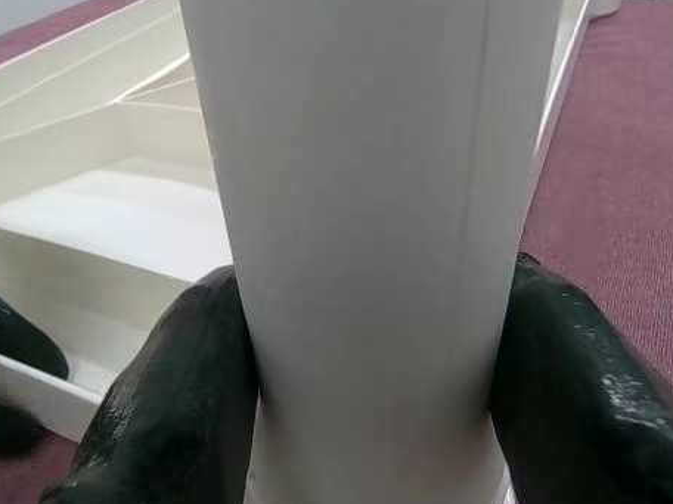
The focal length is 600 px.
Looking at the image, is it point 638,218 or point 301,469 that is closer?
point 301,469

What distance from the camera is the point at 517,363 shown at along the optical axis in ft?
0.25

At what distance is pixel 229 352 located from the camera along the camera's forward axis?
0.07 meters

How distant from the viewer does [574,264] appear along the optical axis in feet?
0.79

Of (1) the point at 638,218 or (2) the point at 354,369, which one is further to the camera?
(1) the point at 638,218

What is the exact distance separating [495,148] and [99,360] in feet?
0.63

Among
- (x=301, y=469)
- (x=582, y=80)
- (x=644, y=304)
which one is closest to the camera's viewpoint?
(x=301, y=469)

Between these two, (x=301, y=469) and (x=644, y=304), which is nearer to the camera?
(x=301, y=469)

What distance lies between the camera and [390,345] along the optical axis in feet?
0.23

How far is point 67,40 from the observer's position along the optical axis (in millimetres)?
351

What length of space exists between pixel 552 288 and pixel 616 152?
270 millimetres

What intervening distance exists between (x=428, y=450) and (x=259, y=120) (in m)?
0.05

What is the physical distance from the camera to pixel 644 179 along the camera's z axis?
289 mm

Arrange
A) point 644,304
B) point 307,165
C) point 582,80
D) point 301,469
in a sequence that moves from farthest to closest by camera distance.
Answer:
point 582,80, point 644,304, point 301,469, point 307,165

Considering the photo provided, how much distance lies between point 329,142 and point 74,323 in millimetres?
197

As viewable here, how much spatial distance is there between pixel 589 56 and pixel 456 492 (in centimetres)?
41.9

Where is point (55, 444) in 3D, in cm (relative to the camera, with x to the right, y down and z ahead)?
(-8.8, 6.1, 18.4)

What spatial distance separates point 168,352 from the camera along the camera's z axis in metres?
0.07

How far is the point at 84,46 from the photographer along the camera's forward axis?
36.2cm

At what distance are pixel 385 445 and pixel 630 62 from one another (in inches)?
16.50

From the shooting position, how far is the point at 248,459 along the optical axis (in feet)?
0.26

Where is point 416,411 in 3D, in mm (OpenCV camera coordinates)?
(10, 20, 77)

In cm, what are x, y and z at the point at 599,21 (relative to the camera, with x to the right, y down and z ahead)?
(21.7, -19.1, 49.7)
